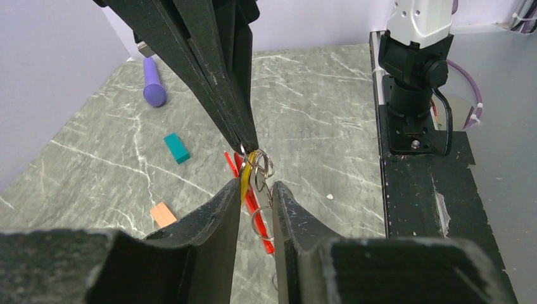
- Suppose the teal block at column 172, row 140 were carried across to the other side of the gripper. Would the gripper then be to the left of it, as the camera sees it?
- yes
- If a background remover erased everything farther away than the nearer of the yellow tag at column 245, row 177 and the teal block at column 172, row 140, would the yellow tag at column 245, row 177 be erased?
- no
